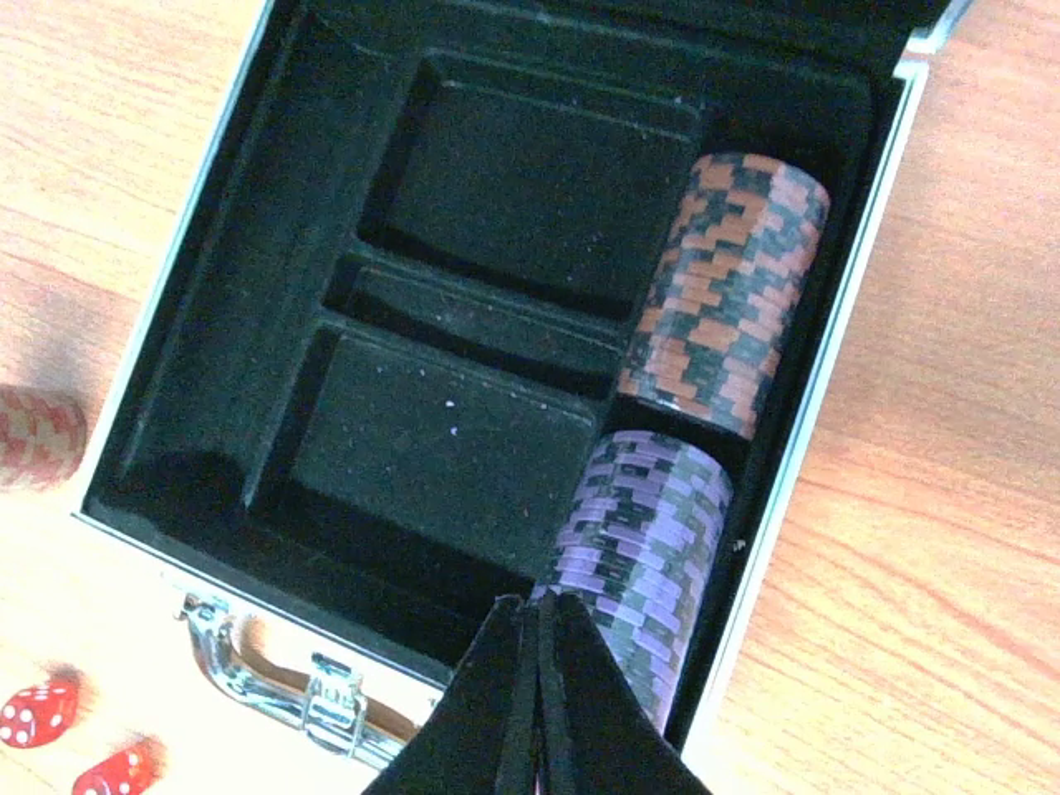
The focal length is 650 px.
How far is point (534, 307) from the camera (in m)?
0.203
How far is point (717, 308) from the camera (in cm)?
16.4
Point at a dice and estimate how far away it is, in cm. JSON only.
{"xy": [38, 713], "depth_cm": 22.2}
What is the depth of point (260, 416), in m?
0.226
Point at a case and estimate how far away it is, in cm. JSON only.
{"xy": [361, 401], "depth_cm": 22.0}
